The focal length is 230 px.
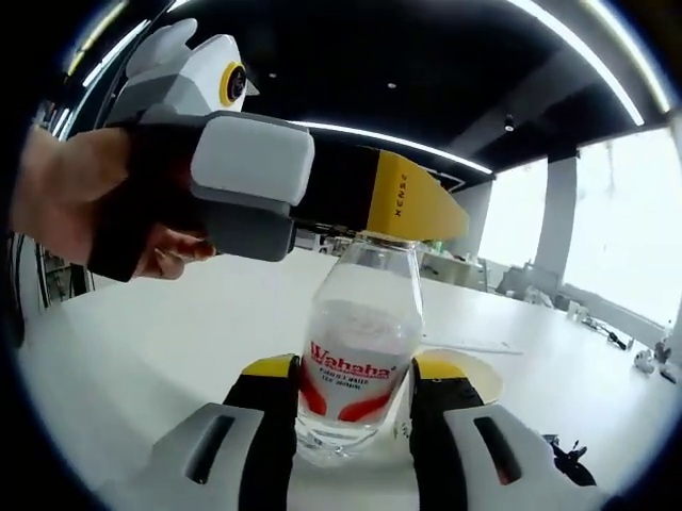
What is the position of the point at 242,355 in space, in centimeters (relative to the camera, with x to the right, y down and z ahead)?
(-11.5, 10.2, 20.3)

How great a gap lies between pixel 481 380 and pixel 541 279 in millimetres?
2346

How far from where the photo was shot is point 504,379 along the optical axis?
237 millimetres

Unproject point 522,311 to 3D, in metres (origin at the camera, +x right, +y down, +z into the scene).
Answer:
(0.693, 0.212, 0.695)

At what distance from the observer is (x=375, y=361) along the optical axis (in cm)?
7.9

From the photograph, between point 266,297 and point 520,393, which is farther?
point 266,297

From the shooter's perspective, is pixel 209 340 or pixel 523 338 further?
pixel 523 338

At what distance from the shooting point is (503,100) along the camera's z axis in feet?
5.702

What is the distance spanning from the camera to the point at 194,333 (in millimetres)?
203

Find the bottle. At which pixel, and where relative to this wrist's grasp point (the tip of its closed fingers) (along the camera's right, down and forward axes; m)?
(356,357), offset (-0.009, -0.019, -0.049)

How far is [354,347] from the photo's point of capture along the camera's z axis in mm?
78

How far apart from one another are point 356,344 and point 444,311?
51.2 centimetres

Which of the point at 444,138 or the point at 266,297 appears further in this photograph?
the point at 444,138

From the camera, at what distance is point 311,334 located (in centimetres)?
8.6

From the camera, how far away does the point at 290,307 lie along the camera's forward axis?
0.358 m

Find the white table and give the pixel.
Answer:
(160, 342)

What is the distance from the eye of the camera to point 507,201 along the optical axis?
3.227 metres

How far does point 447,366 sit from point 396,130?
3.945 meters

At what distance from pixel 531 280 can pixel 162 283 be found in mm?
2563

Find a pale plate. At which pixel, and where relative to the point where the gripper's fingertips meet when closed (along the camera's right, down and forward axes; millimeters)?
(470,366), offset (80, 27, 12)
